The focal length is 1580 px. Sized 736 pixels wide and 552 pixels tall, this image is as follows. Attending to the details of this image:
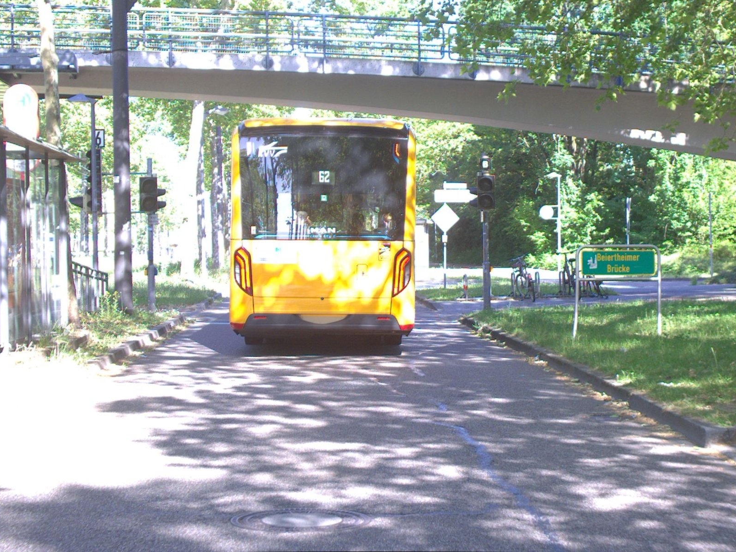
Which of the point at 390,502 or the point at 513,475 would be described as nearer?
the point at 390,502

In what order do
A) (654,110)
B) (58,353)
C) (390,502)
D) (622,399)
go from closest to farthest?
(390,502) → (622,399) → (58,353) → (654,110)

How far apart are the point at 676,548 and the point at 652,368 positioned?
8.61m

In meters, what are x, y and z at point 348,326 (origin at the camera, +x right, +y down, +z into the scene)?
(-0.26, 0.67, 20.88)

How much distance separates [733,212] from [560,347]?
168 feet

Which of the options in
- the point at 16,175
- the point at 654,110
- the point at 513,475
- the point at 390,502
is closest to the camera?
the point at 390,502

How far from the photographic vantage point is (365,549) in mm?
7971

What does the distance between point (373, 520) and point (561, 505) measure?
1.35 metres

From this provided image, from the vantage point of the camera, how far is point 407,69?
114 ft

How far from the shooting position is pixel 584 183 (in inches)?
3070

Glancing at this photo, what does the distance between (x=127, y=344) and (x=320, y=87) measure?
15.7m

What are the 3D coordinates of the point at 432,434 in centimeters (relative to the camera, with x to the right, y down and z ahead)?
(52, 126, 1267)

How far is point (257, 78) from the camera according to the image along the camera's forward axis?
117 feet

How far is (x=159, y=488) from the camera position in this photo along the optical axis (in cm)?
983

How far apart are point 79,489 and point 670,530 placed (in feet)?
12.1

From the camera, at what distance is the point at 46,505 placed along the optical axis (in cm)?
917

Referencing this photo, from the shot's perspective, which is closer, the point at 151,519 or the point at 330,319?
the point at 151,519

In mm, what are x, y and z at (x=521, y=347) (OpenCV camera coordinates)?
(2267, 1057, 23289)

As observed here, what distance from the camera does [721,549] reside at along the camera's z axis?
7916 mm

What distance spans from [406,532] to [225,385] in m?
8.57

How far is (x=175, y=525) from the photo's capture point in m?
8.50

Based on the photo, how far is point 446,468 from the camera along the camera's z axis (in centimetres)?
1080
